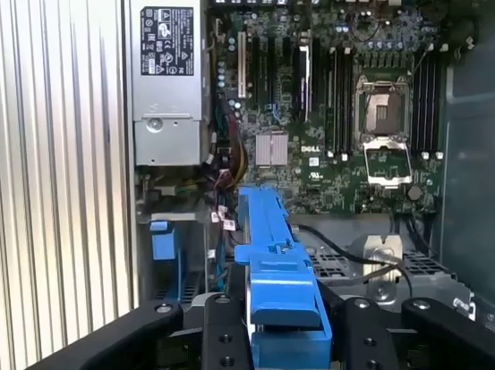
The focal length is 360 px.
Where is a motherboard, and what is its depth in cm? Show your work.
Pixel: (332, 92)
Edges: (329, 7), (329, 213)
Span in pixels = 213 - 7 = 206 px
Actual span: about 28.7 cm
Depth = focal length * actual span / span in pixels = 360 * 28.7 / 206 = 50.2 cm
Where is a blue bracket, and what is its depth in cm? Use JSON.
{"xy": [284, 290], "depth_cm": 11.5}
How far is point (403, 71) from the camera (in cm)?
49.3
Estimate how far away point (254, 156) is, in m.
0.50
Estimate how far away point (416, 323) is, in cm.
11.7
